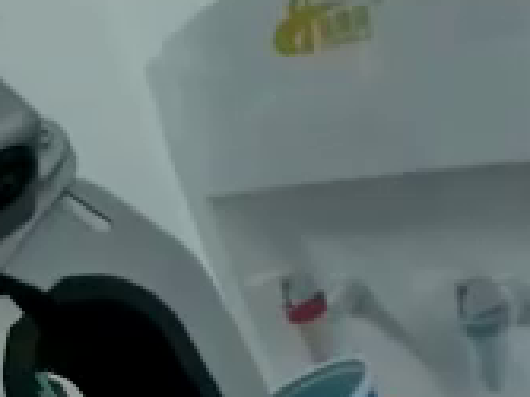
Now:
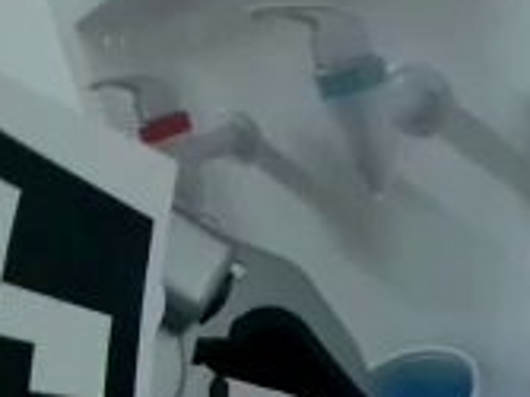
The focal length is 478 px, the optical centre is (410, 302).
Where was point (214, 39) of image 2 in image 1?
[340, 228]
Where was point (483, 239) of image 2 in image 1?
out of view
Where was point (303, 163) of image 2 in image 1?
[412, 329]
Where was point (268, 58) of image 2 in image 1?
[390, 252]
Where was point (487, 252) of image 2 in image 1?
out of view
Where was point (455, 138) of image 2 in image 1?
out of view
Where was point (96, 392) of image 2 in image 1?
moved
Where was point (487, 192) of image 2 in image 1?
out of view
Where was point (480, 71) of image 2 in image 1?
out of view
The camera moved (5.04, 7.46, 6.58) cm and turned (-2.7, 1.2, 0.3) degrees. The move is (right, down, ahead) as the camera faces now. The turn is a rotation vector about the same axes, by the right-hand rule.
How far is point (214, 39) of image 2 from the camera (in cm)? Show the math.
In image 1: (340, 228)
Lens distortion: too large to triangulate
Depth by eye ≈ 21.4 cm
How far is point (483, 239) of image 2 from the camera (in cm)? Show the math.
In image 1: out of view, so can't triangulate
Depth by eye ≈ 21.8 cm
